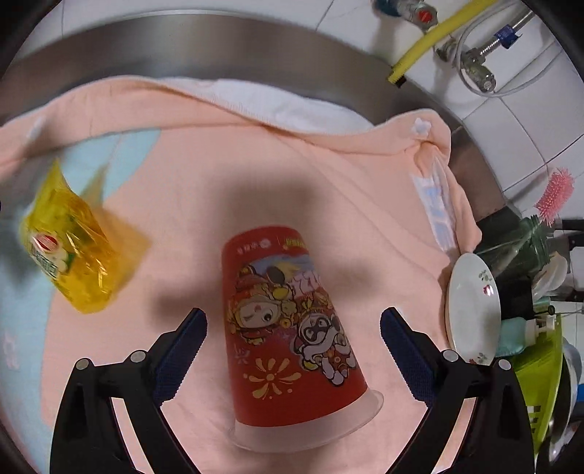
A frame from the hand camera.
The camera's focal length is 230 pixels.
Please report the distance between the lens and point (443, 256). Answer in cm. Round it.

25

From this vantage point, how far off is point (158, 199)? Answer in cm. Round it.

16

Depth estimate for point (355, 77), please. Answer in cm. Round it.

21

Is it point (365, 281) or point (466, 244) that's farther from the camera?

point (466, 244)

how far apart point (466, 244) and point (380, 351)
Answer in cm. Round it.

23

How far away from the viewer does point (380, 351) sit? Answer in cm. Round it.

18

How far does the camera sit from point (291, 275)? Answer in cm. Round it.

11

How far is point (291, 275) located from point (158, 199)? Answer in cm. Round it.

13

